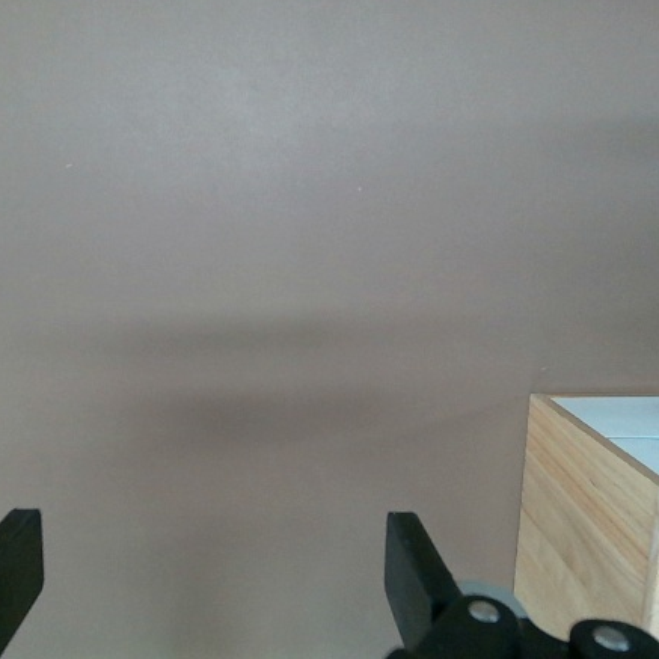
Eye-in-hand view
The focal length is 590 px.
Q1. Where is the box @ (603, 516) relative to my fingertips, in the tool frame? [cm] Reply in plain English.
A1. Shift 28.5cm to the right, 13.0cm down and 28.0cm forward.

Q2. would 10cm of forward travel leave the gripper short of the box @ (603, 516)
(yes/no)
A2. Yes

